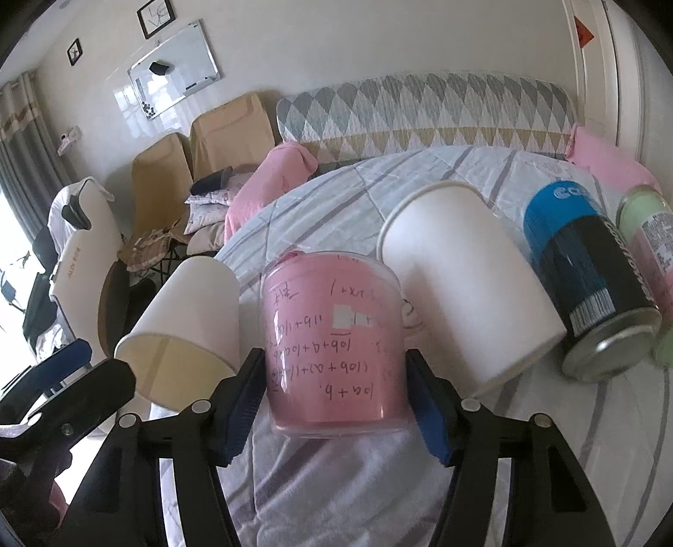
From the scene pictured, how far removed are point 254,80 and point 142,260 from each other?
1.142 metres

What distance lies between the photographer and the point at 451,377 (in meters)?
0.113

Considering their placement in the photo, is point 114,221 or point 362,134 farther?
point 114,221

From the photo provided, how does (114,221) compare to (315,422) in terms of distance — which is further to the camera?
(114,221)

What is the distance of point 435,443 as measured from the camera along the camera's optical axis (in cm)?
6.6

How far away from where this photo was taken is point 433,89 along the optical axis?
3.003ft

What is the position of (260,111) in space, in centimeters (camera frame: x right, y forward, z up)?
(-36.8, 110.0, 79.9)

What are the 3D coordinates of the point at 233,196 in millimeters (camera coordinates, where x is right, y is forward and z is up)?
(-444, 1074, 338)

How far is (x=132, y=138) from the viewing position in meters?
1.217

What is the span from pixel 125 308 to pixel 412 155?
61.81 inches

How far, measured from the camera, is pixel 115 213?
5.302 feet

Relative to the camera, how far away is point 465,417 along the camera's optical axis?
0.211ft

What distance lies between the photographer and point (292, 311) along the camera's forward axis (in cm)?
9.2

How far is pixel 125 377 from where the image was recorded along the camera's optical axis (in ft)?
0.227

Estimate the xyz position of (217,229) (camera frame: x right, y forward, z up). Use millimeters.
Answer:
(-517, 1081, 196)

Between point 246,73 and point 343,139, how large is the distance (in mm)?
653

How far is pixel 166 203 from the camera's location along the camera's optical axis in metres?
1.389

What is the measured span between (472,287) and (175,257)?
1.819 metres

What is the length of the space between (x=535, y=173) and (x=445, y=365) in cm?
26.7

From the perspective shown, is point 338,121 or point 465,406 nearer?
point 465,406

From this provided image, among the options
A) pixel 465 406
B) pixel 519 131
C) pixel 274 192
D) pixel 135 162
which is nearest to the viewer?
pixel 465 406

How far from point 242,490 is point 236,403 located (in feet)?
0.225

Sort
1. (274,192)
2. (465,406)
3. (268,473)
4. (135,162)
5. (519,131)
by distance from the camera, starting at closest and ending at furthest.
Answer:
(465,406)
(268,473)
(274,192)
(519,131)
(135,162)
